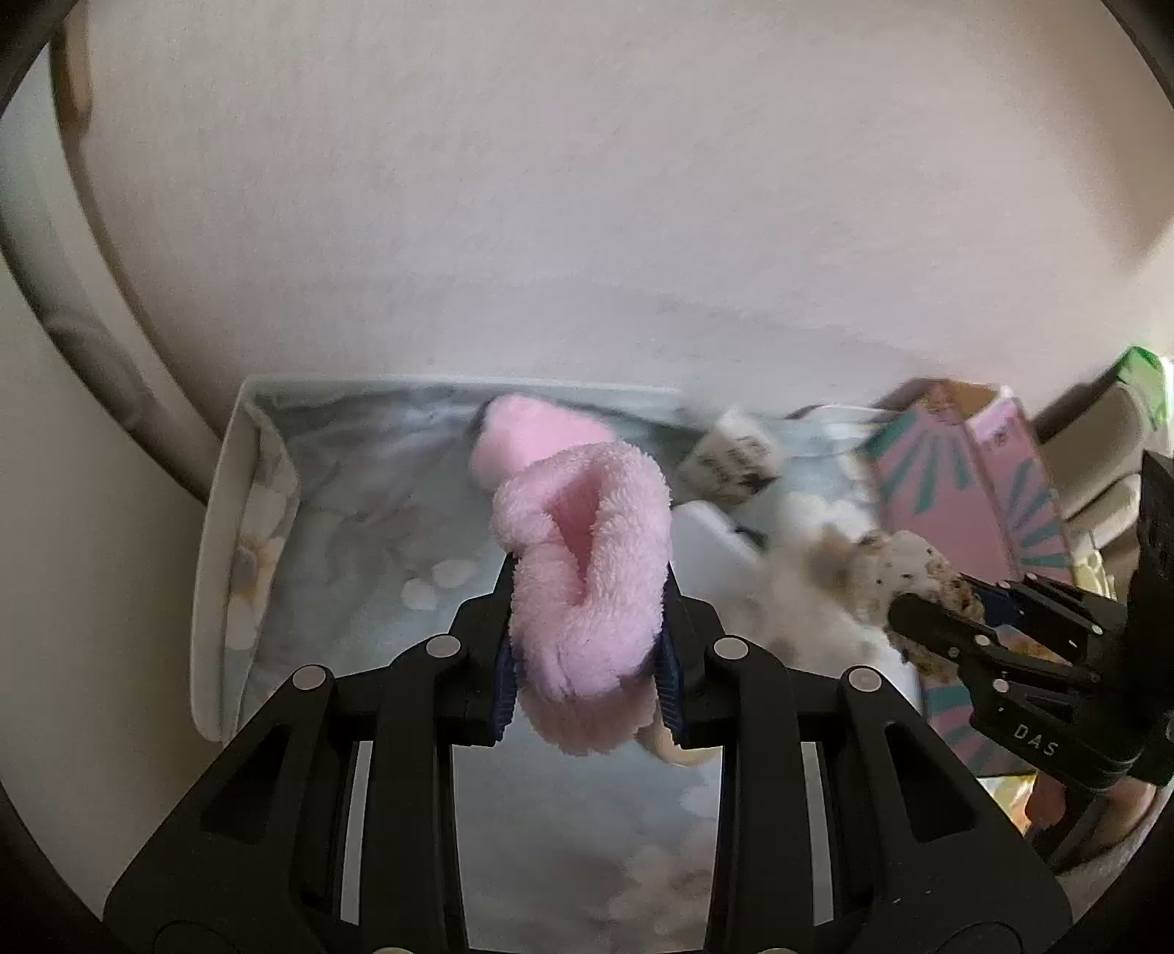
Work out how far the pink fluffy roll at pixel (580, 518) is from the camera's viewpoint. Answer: I'd say 0.116 metres.
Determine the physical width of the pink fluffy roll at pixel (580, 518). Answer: Somewhere near 0.033 metres.
